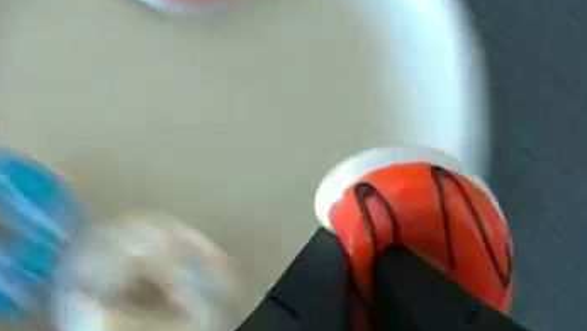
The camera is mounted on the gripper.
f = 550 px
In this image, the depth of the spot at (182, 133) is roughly 195 millimeters.
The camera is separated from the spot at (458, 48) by 190 millimeters.
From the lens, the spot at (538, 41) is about 234 millimeters away.
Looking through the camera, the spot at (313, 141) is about 203 millimeters away.
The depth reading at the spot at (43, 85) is 188 millimeters.
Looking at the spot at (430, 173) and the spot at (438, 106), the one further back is the spot at (438, 106).
